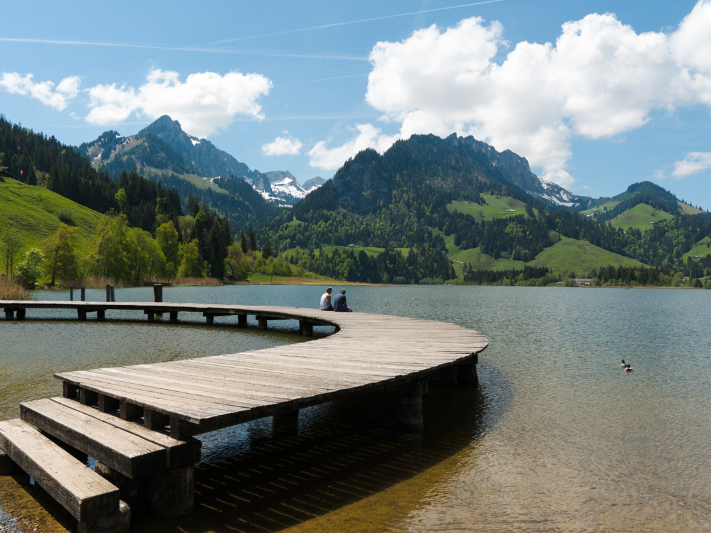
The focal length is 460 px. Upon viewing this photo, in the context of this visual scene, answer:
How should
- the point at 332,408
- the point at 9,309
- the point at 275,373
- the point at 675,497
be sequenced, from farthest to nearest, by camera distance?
the point at 9,309, the point at 332,408, the point at 275,373, the point at 675,497

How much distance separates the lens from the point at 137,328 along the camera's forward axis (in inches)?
1245

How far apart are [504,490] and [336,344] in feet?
28.7

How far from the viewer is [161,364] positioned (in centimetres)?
1129

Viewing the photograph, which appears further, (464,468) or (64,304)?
(64,304)

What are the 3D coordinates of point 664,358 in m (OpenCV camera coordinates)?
(16.33, 4.92, 24.96)

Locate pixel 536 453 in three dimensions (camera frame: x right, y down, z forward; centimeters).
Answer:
(400, 414, 1031)

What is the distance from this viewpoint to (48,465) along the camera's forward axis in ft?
21.9

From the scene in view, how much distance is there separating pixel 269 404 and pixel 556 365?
1772 centimetres

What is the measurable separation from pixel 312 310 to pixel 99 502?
2706cm

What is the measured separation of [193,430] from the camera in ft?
22.3

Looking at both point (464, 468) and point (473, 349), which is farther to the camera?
point (473, 349)

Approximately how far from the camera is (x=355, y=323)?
2432 centimetres

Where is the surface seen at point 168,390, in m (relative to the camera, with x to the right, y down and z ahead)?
(-3.47, 2.32, 8.43)

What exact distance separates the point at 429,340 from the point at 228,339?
14.0 m

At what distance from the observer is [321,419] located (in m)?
12.5

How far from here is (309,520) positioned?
7.07 m

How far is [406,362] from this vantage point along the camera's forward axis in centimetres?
1258

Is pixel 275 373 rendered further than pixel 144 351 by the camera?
No

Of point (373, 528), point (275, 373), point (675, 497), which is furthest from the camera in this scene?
point (275, 373)

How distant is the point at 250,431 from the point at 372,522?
5025mm

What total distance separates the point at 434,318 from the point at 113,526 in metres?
40.0

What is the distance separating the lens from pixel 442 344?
16.5 meters
